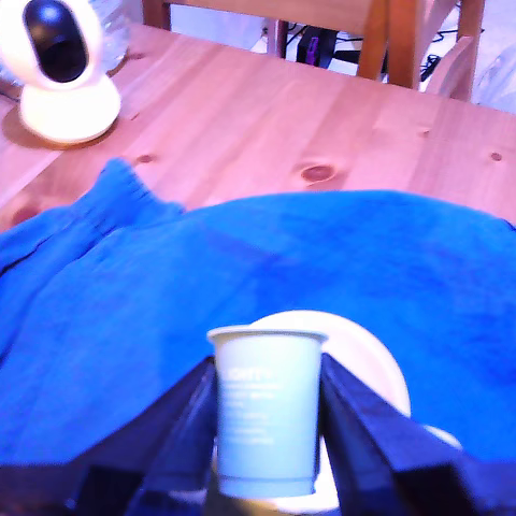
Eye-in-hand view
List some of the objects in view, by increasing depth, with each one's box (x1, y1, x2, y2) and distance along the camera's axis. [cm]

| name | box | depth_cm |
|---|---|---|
| white plate | [248, 311, 411, 514] | 21.0 |
| wooden chair | [143, 0, 484, 100] | 48.9 |

